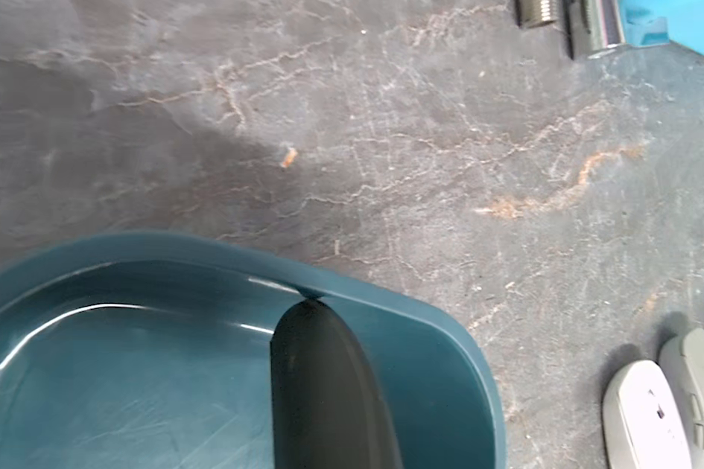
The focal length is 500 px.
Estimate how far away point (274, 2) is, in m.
0.19
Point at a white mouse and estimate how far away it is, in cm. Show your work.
Position in the image: (650, 463)
Edges: (607, 449), (684, 433)
Span in pixels = √((684 - 607)² + (449 - 433)²) = 79 px
Physical span ≈ 5.0 cm
Distance = focal length × physical span / span in pixels = 500 × 5.0 / 79 = 31.6 cm
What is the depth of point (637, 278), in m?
0.34
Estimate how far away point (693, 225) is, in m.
0.39
